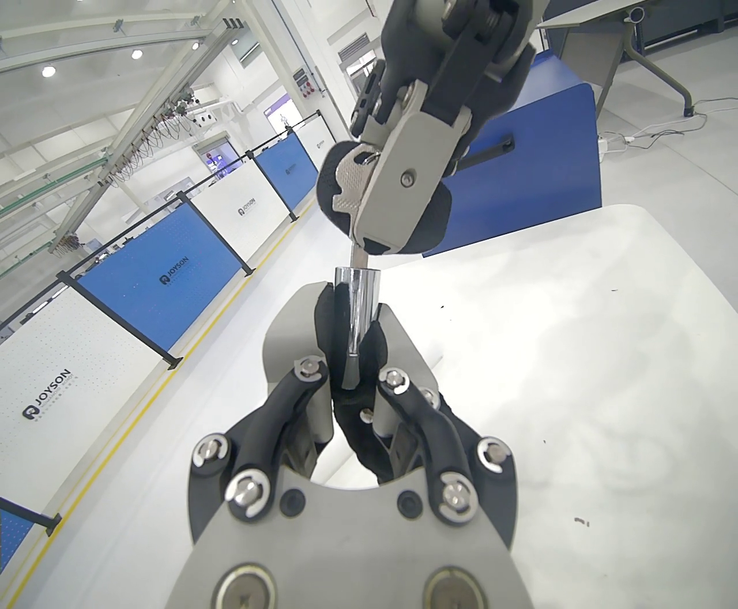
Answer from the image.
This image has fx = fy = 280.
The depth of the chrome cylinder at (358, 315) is 11 centimeters.
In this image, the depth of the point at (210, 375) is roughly 216 centimeters.
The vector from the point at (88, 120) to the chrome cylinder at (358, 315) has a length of 630 centimeters.
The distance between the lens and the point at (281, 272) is 305 centimeters.
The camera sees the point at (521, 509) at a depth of 26 centimeters.
